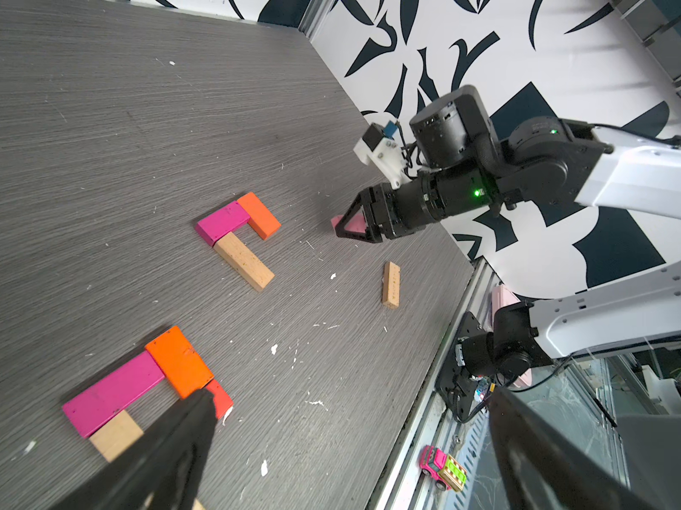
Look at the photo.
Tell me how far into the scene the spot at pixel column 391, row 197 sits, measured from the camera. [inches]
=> Around 14.0 inches.
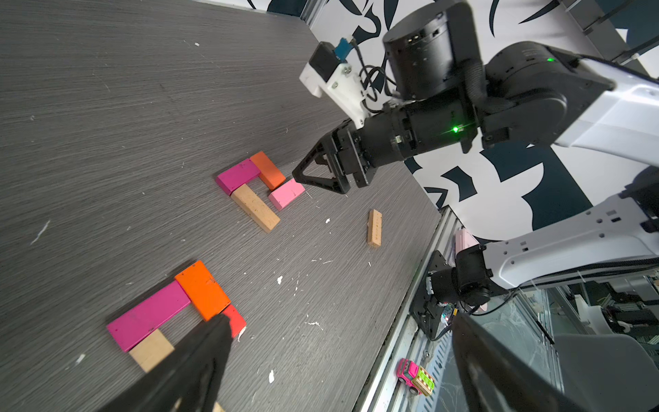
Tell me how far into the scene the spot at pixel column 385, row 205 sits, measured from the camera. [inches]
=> Around 22.1 inches.
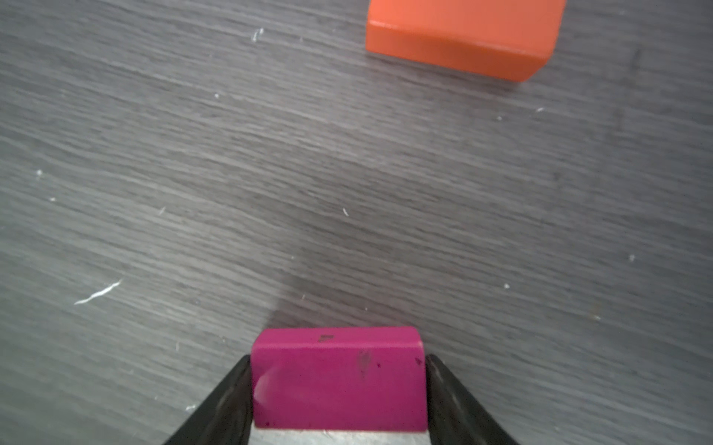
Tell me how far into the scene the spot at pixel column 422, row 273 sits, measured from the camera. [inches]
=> Around 3.7 inches.
